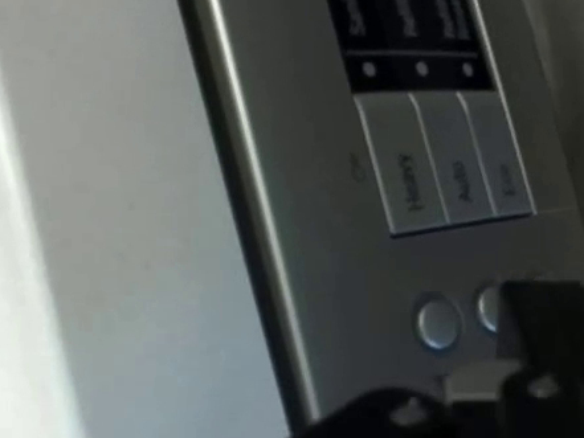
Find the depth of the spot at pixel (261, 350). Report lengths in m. The camera is 0.165 metres from the spot at pixel (261, 350).
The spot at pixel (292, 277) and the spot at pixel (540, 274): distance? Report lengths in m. Best guess: 0.068 metres.
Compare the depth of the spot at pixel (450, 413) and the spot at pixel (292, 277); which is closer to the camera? The spot at pixel (450, 413) is in front.
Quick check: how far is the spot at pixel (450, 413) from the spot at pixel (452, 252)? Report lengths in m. It comes to 0.078 metres.
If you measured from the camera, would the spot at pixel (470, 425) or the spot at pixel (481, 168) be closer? The spot at pixel (470, 425) is nearer the lens.
